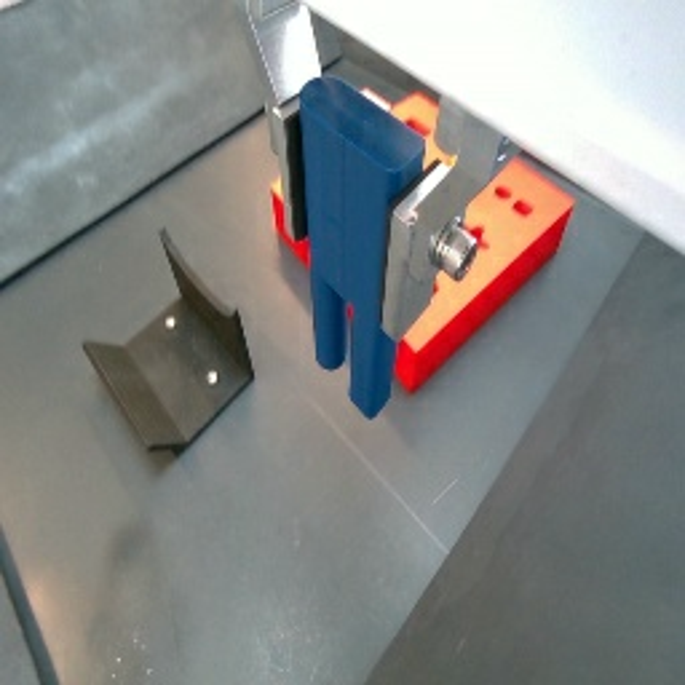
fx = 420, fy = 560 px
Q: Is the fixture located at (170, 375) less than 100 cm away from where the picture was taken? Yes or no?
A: yes
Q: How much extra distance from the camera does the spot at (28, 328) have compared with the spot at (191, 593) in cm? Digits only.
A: 13.4
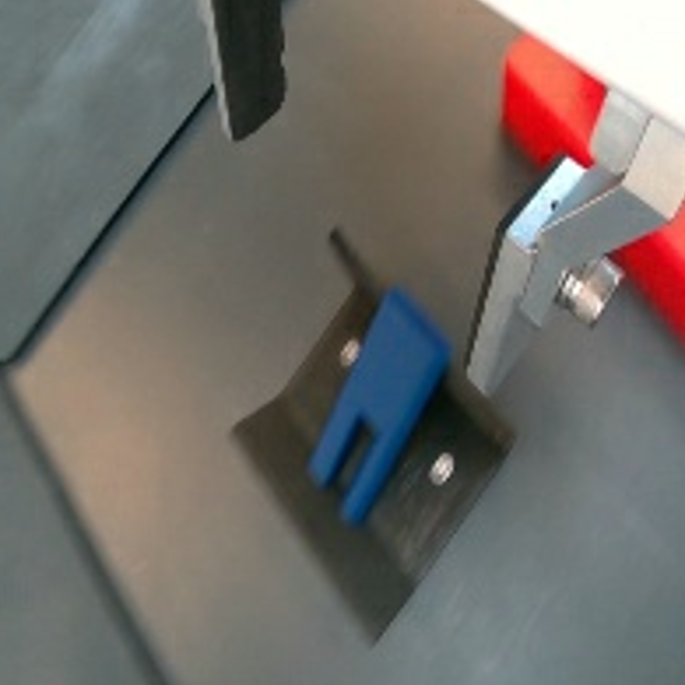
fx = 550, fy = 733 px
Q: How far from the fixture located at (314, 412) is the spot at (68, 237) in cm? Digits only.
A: 21.3
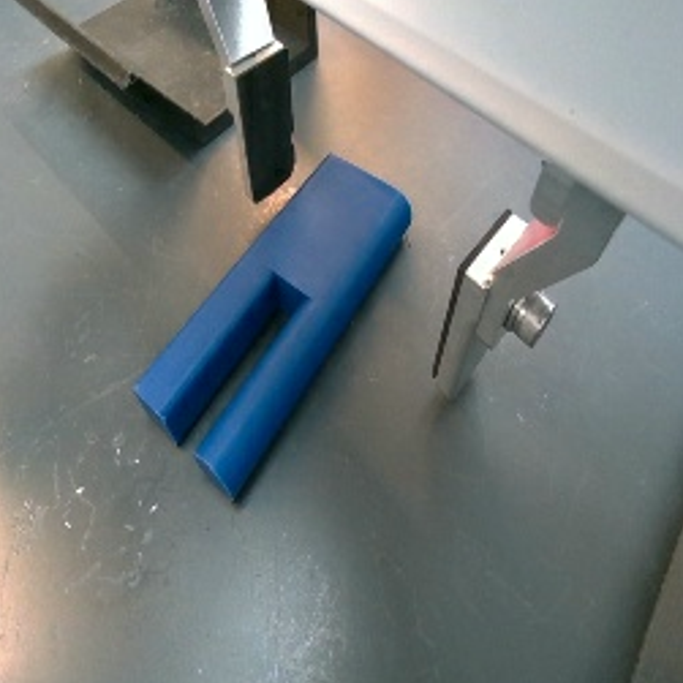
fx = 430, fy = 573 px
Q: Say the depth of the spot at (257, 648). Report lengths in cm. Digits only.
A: 10.6
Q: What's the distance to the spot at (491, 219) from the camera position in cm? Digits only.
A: 17.2
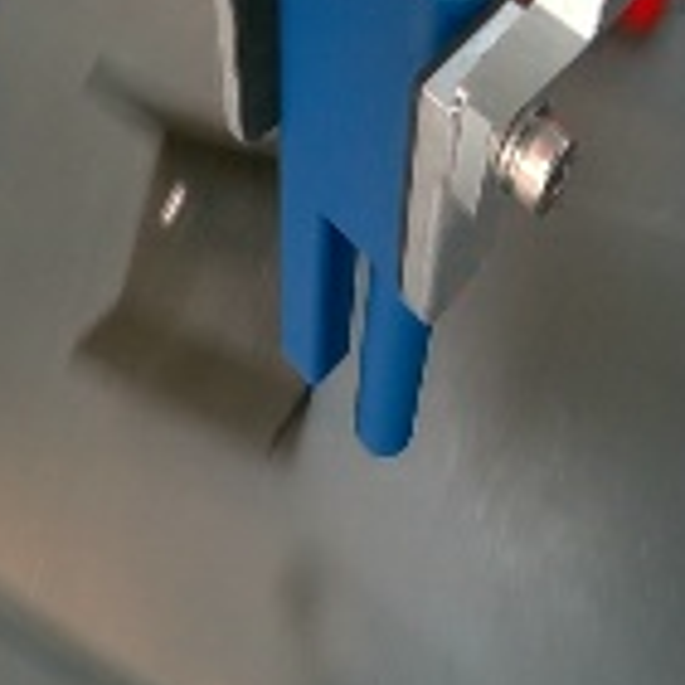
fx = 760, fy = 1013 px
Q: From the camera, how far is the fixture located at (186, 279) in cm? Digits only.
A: 40.5
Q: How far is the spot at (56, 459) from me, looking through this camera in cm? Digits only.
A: 42.6
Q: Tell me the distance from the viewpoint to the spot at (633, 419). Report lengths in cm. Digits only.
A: 33.6
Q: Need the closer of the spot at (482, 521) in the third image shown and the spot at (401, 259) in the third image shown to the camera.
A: spot at (482, 521) in the third image shown
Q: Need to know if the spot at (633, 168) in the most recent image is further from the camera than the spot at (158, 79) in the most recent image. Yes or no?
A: no
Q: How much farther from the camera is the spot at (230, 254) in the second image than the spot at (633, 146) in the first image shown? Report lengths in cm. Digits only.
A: 32.3
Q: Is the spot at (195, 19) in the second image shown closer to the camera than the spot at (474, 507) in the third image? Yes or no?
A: no
